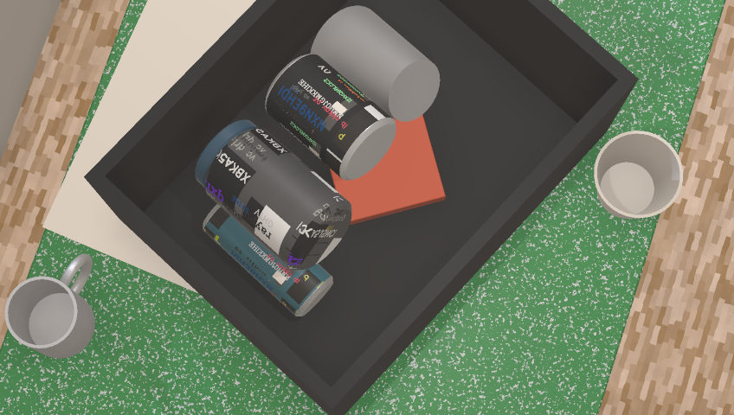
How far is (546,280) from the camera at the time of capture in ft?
5.70

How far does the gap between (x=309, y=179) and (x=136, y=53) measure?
274mm

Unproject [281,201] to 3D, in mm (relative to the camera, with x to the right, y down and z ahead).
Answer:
(-79, -5, 1606)

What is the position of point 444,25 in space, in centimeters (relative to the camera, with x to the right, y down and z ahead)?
(7.9, -18.7, 177.9)

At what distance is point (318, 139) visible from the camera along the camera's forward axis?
5.306 ft

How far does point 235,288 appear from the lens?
1.73 m

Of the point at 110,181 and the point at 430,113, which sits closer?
the point at 110,181

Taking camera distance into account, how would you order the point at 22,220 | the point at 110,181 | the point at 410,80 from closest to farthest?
the point at 110,181 < the point at 410,80 < the point at 22,220

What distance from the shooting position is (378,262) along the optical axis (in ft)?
5.70

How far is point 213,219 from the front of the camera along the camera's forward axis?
1694mm

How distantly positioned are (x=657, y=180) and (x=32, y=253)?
3.957ft

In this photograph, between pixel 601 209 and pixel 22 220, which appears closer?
pixel 601 209

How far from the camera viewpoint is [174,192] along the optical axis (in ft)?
5.74

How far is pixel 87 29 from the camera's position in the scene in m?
2.70

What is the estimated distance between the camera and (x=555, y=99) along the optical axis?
1753 mm

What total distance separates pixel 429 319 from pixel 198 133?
28.9 centimetres

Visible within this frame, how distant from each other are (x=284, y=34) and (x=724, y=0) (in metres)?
0.46

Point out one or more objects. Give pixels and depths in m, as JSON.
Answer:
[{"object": "can", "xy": [330, 116], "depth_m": 1.609}, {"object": "mug", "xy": [53, 312], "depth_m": 1.728}]
